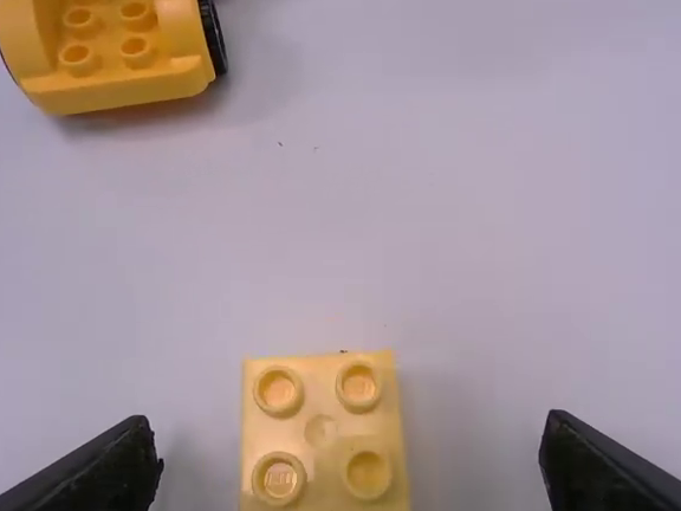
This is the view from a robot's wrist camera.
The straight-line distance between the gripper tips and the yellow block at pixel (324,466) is 1.1 centimeters.
